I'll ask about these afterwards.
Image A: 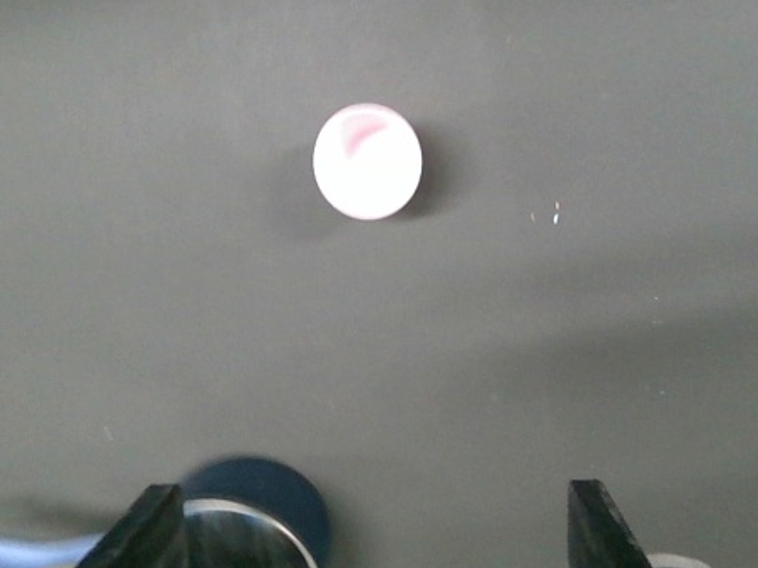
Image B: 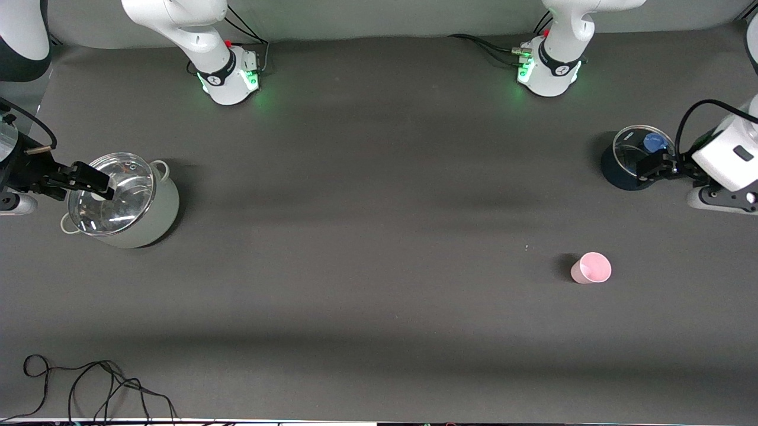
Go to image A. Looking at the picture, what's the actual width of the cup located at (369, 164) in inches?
Around 3.0 inches.
